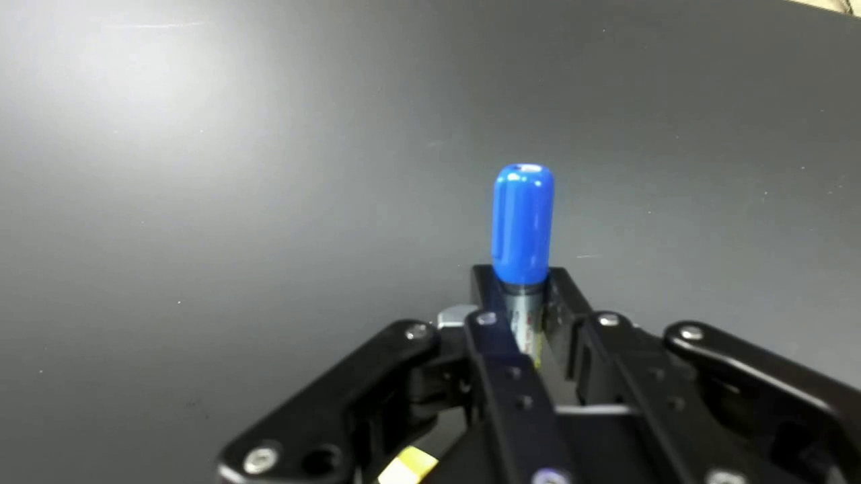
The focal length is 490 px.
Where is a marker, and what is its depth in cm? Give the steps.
Position in the image: (525, 180)
Edge pixels: (492, 262), (548, 266)
Size in pixels = sqrt((548 - 492)^2 + (266 - 262)^2) = 56 px
Real size ≈ 1.8 cm
Depth = focal length * real size / size in pixels = 490 * 1.8 / 56 = 15.8 cm
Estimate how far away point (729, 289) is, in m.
0.321
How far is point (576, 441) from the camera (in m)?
0.088
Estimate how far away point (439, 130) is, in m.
0.353
